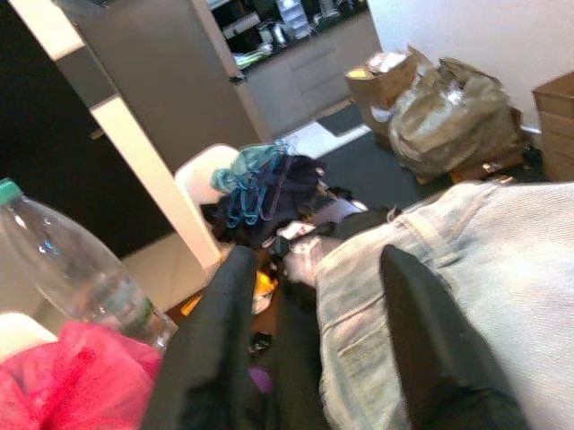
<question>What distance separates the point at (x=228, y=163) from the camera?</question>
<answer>Looks like 48.3 inches.</answer>
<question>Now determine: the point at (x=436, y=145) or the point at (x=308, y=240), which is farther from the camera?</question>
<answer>The point at (x=436, y=145).</answer>
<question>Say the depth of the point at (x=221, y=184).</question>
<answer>Estimated at 46.9 inches.</answer>
